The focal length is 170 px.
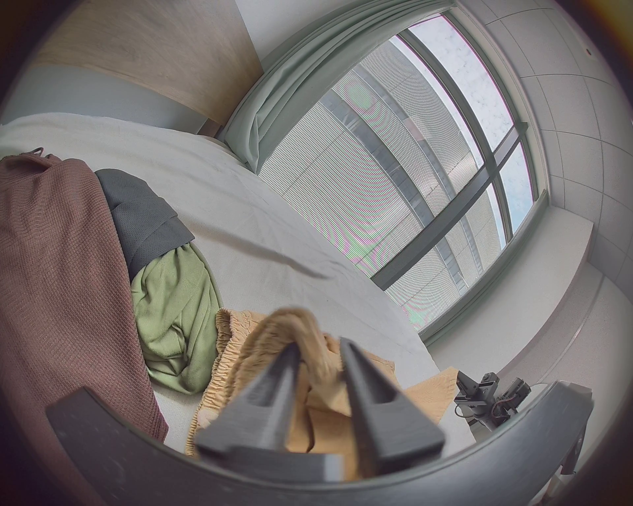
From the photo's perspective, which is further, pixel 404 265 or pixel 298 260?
pixel 404 265

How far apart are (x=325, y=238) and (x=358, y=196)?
378 mm

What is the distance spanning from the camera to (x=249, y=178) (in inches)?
28.64

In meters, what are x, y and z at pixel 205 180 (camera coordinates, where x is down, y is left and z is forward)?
(-0.187, 0.286, 0.369)

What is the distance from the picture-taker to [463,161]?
108.0 cm

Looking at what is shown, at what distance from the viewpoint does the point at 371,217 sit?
1.19 meters

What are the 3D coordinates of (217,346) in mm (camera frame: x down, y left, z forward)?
(83, 88, 127)

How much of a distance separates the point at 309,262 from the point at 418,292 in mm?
1413

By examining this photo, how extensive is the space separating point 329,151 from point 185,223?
99.6 cm

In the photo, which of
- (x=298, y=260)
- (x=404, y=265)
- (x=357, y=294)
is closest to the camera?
(x=298, y=260)

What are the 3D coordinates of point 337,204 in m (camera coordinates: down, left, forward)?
(-0.332, -0.139, 1.120)

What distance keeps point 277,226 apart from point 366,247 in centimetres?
91.0

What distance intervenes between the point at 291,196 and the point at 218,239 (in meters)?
0.87

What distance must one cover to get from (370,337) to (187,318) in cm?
46.7

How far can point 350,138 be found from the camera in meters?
0.95

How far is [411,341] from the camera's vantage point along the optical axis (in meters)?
0.82

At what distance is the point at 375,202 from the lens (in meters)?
1.15

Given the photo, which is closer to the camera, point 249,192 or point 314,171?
point 249,192

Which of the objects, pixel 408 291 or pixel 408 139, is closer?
pixel 408 139

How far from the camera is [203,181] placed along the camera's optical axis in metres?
0.36

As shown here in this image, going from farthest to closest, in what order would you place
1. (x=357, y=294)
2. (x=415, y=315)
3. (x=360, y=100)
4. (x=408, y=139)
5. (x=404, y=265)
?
(x=415, y=315)
(x=404, y=265)
(x=408, y=139)
(x=360, y=100)
(x=357, y=294)

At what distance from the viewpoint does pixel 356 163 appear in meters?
1.02

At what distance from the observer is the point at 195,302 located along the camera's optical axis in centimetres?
13.3
